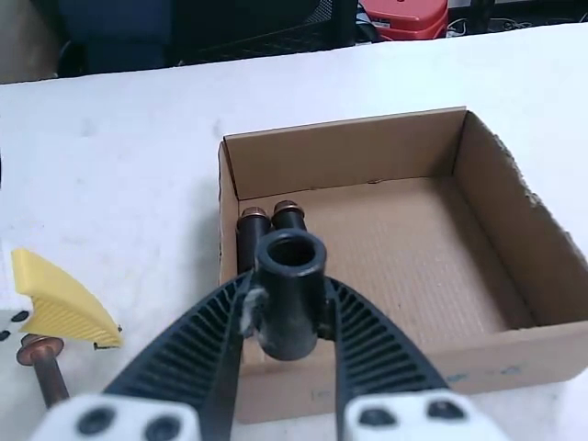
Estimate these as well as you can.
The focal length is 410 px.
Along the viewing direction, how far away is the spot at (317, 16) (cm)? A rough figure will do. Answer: 72 cm.
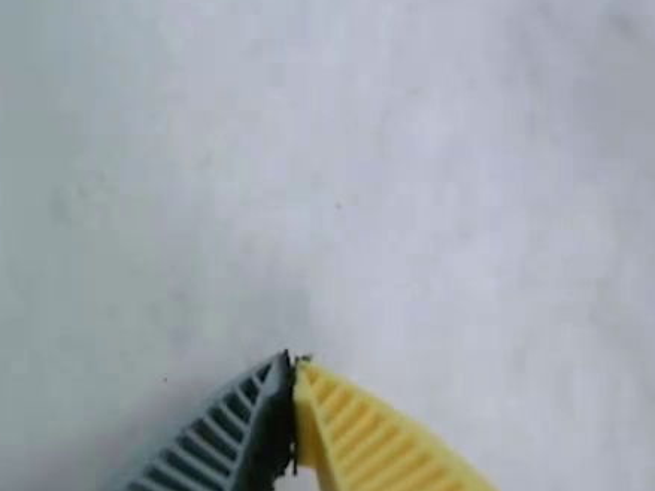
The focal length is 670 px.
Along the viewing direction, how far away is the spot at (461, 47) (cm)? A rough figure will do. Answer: 17 cm.
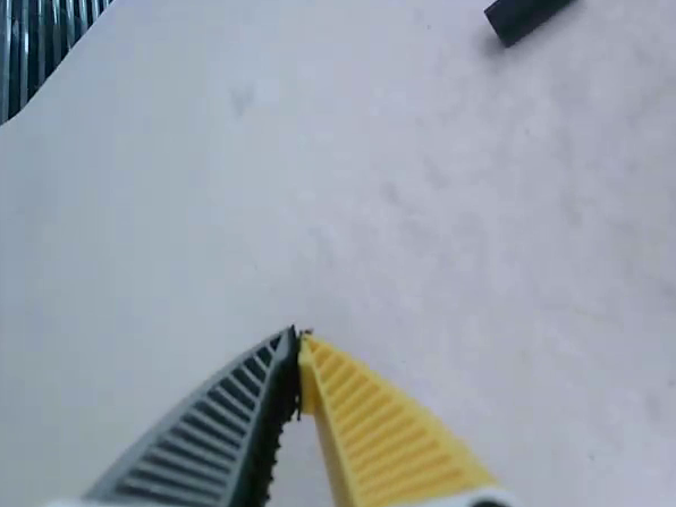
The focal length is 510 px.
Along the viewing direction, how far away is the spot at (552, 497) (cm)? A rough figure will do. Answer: 18 cm.
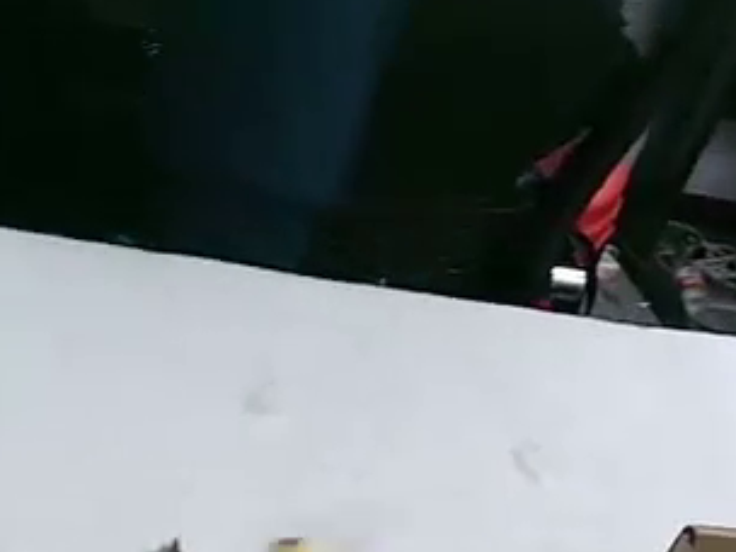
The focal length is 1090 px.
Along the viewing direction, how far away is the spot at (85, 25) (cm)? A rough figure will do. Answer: 56 cm.
